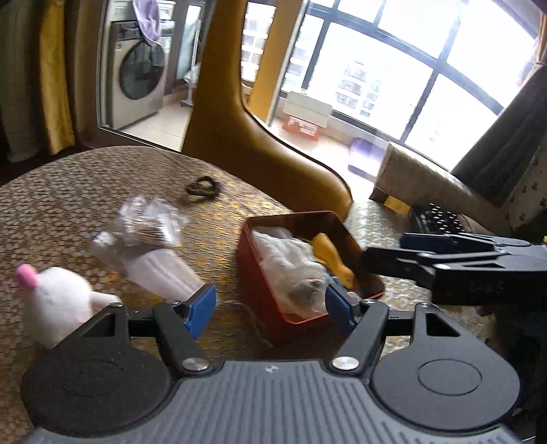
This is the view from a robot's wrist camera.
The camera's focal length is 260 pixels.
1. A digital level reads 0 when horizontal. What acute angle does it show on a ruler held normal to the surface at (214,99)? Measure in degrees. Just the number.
9
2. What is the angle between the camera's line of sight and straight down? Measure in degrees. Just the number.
48
